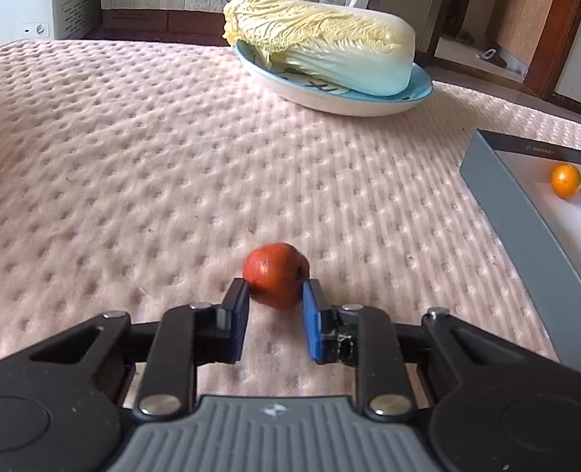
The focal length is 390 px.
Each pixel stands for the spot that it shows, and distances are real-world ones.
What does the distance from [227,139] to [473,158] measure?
0.628 feet

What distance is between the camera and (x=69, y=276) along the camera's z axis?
0.567ft

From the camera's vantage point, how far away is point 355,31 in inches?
12.51

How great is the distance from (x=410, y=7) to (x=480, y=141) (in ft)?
6.342

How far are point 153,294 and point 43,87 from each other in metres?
0.263

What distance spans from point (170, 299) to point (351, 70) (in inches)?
10.49

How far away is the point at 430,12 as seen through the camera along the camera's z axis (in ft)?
5.797

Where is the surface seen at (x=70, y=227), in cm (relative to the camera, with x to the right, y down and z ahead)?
(-12.2, -0.2, 19.4)

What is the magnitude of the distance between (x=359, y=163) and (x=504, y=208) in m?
0.114

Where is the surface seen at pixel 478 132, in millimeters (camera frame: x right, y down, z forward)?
(147, -77, 271)

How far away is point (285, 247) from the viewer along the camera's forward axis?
0.517 ft

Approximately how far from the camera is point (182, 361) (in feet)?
0.251

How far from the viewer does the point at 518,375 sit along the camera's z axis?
6.6 centimetres

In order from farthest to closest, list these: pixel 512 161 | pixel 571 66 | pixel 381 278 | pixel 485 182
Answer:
pixel 571 66
pixel 512 161
pixel 485 182
pixel 381 278

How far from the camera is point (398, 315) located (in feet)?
0.633

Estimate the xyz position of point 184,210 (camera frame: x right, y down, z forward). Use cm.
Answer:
(-6.1, -1.5, 22.1)

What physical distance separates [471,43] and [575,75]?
1101mm

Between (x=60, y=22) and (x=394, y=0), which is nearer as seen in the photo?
(x=60, y=22)

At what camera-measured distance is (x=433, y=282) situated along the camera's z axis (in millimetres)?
214

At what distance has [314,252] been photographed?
21.5cm

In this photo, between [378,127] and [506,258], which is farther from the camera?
[378,127]

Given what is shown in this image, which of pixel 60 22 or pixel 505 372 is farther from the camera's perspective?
pixel 60 22

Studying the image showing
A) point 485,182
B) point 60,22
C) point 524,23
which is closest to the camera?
point 485,182
